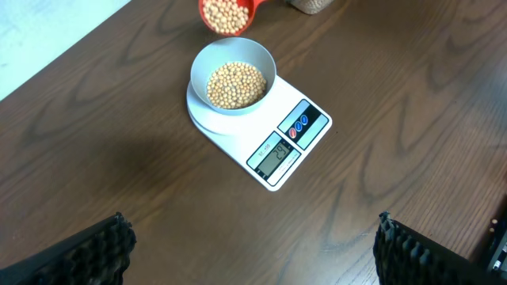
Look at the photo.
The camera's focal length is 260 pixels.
How wide is the bowl, for grasping purposes? 4.6 inches.
how far away is the display from the camera in this shot 15.4 inches.
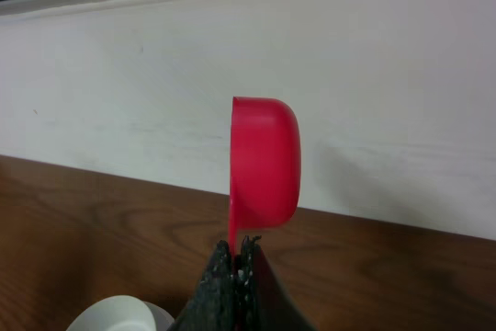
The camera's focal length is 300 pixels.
How wide is the scoop, for grasping purposes? 0.9 inches.
how far away is the scoop from the camera in this shot 3.9 inches.
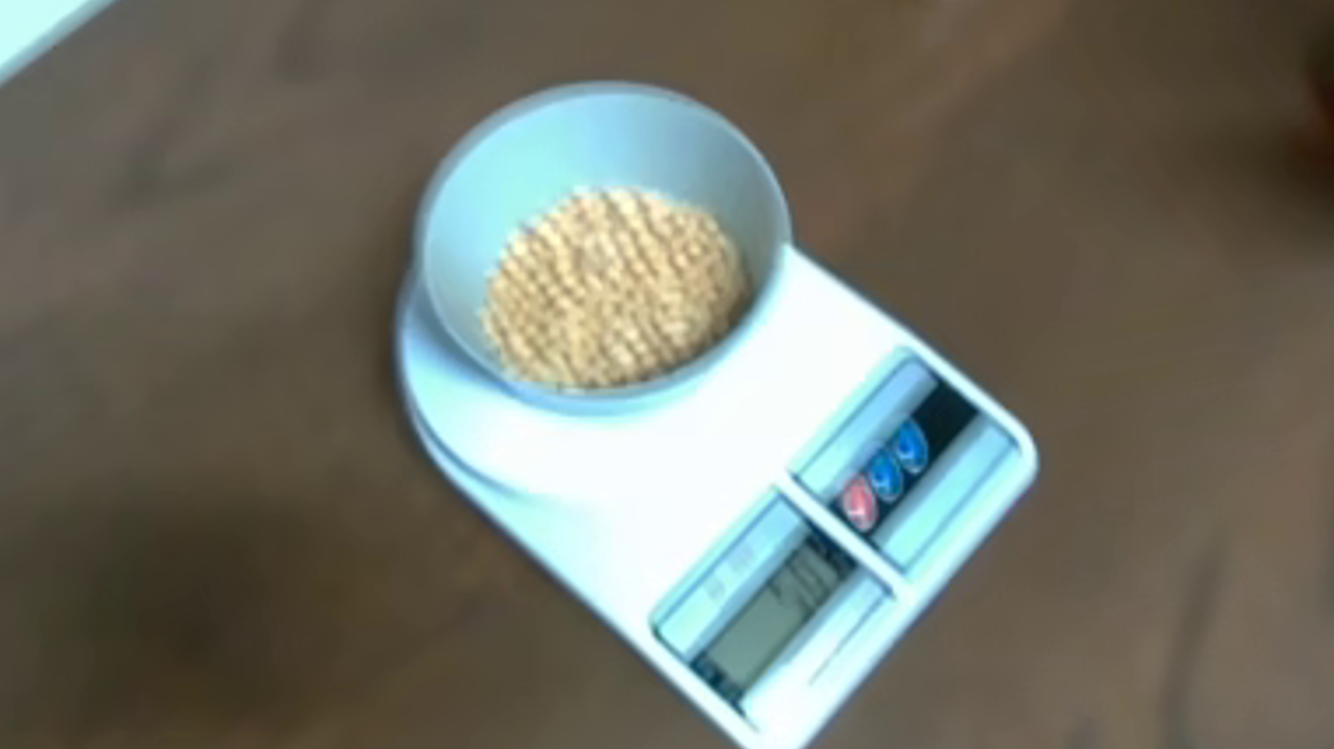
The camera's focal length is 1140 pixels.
how far away is the display located at (765, 628) from the camera in this shot 15.2 inches.
